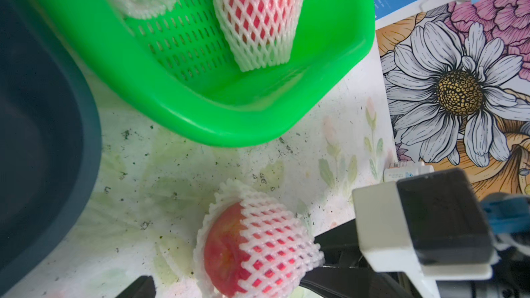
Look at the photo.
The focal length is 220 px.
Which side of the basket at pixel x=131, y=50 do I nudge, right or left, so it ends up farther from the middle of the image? right
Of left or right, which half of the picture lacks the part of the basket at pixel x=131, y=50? right
